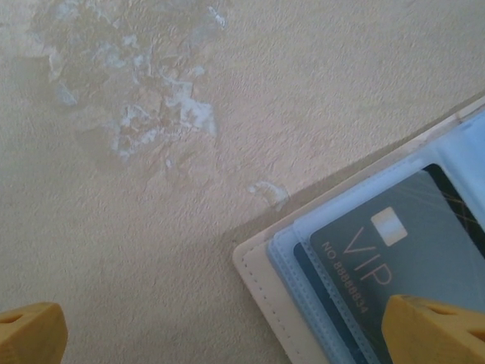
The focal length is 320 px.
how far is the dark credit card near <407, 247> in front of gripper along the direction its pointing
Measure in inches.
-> 0.7 inches.
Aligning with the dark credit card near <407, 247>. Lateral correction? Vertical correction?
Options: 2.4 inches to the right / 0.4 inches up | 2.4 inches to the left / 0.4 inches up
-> 2.4 inches to the right / 0.4 inches up
